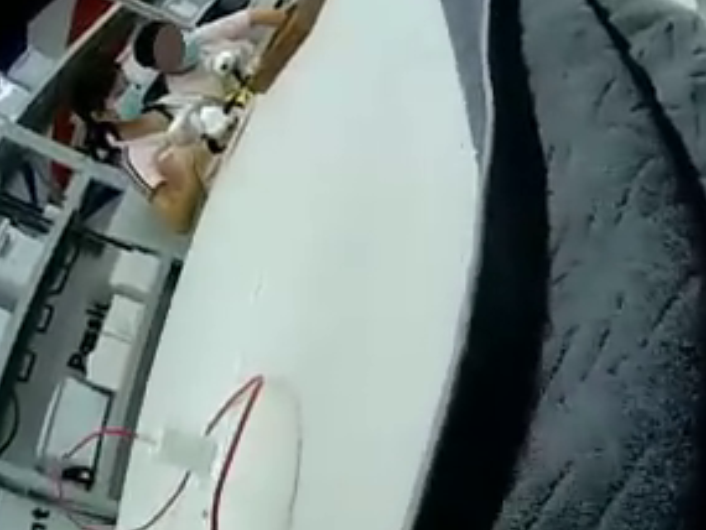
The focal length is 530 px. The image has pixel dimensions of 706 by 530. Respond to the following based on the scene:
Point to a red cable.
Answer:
[224, 466]

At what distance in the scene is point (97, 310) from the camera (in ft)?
8.841

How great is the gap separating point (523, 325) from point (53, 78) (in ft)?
10.603

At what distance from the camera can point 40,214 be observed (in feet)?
8.912

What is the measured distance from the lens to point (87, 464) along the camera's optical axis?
1.947 meters

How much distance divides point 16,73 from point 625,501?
132.01 inches

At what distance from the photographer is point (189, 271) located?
3.499 feet

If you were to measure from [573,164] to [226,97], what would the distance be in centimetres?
150.2

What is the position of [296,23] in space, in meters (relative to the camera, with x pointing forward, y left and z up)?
(1.182, 0.145, 0.594)

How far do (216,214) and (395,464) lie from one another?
891mm

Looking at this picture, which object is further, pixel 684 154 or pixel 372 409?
pixel 372 409

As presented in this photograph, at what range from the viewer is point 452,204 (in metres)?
0.293

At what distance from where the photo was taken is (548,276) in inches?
6.55

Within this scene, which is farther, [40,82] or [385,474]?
[40,82]

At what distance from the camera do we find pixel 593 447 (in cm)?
12.1

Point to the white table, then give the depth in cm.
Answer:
(335,194), 46.9 cm

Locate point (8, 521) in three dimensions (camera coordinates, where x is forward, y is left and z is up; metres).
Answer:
(1.859, 1.670, -1.123)

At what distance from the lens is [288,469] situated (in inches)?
12.87

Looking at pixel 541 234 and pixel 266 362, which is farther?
pixel 266 362
